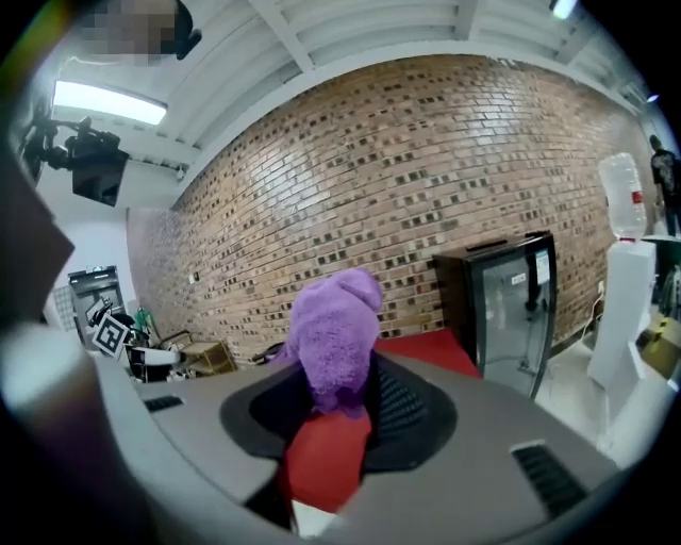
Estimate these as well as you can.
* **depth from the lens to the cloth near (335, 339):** 84 millimeters
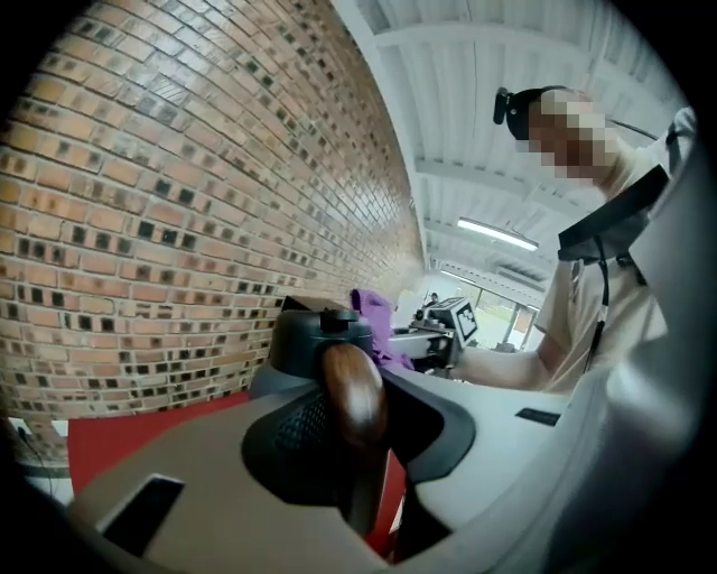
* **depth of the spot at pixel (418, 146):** 1672 millimeters
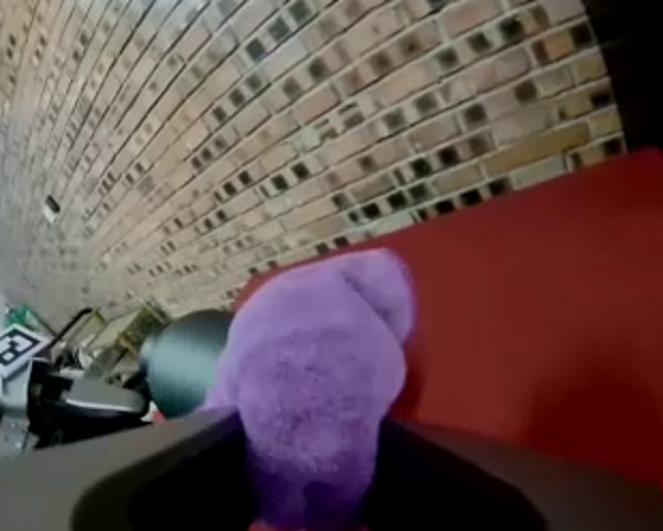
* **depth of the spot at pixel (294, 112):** 709 millimeters
